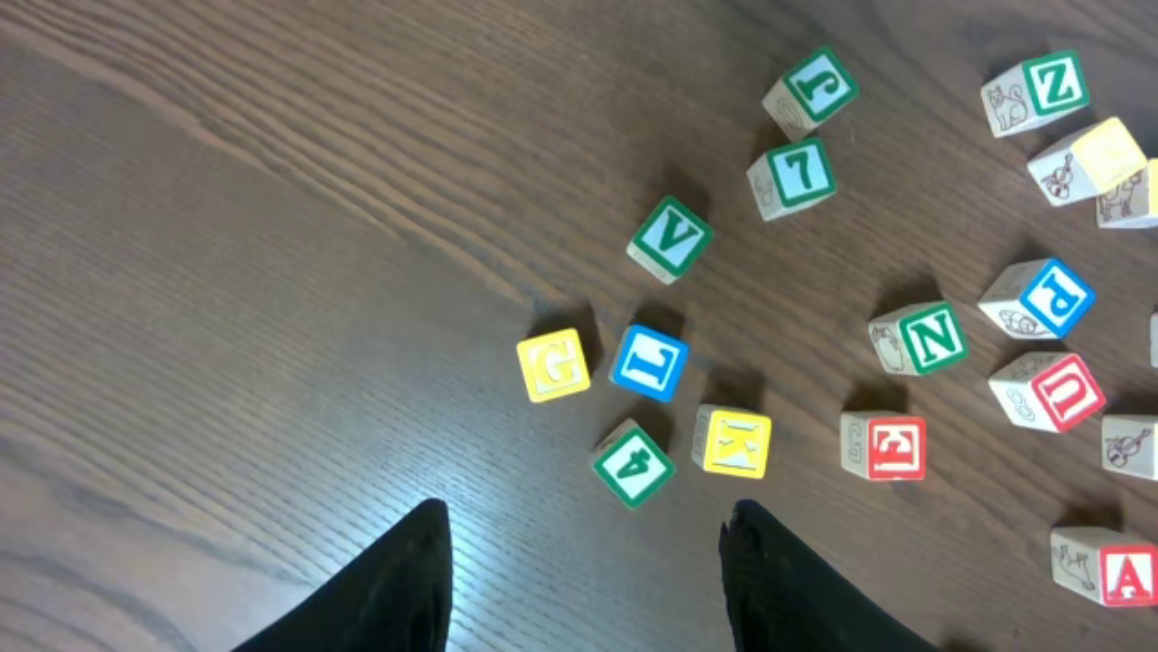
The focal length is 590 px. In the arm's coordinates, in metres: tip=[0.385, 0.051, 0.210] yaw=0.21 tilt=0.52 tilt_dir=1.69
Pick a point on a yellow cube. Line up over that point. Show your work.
Yellow cube: pixel (552, 363)
Spot straight below the gripper: (560, 414)
Error right in the image ~ -0.005 m
Error up in the image ~ 0.027 m
Image right, in the arm's axes = (cos(yaw), sin(yaw)) = (cos(0.21), sin(0.21)) = (0.978, 0.208)
Image up, in the arm's axes = (-sin(yaw), cos(yaw)) = (-0.208, 0.978)
Move = error right * image right + error up * image up = -0.005 * (0.978, 0.208) + 0.027 * (-0.208, 0.978) = (-0.011, 0.025) m
Target = tip + move = (0.385, 0.051) + (-0.011, 0.025) = (0.374, 0.076) m
Length of the move = sqrt((-0.011)**2 + 0.025**2) = 0.027 m
Lined up to begin with (within 0.02 m)? 0.027 >= 0.02, so no
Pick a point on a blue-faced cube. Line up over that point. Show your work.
Blue-faced cube: pixel (1039, 297)
Spot straight below the gripper: (560, 414)
Error right in the image ~ 0.237 m
Error up in the image ~ 0.062 m
Image right, in the arm's axes = (cos(yaw), sin(yaw)) = (cos(0.21), sin(0.21)) = (0.978, 0.208)
Image up, in the arm's axes = (-sin(yaw), cos(yaw)) = (-0.208, 0.978)
Move = error right * image right + error up * image up = 0.237 * (0.978, 0.208) + 0.062 * (-0.208, 0.978) = (0.219, 0.110) m
Target = tip + move = (0.385, 0.051) + (0.219, 0.110) = (0.604, 0.161) m
Length of the move = sqrt(0.219**2 + 0.110**2) = 0.245 m
Lined up to begin with (within 0.02 m)? 0.245 >= 0.02, so no
